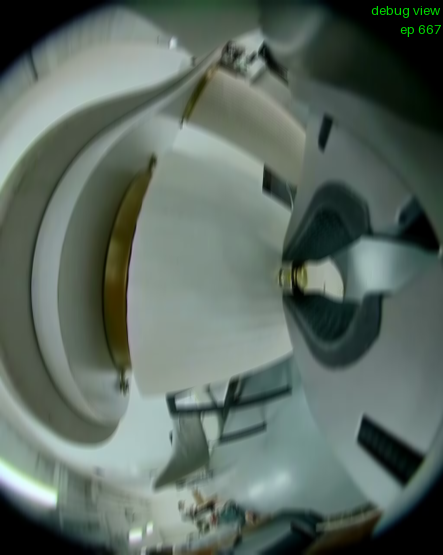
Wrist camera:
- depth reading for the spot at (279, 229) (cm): 9.4
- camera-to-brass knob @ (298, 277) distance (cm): 8.0
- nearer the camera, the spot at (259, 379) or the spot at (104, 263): spot at (104, 263)
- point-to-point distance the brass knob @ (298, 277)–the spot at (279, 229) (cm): 4.1
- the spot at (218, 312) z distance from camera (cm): 7.0
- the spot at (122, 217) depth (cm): 9.6
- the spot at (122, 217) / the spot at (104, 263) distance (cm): 4.4
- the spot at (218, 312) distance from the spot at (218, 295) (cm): 1.0
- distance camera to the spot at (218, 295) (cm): 6.9
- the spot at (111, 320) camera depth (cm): 9.6
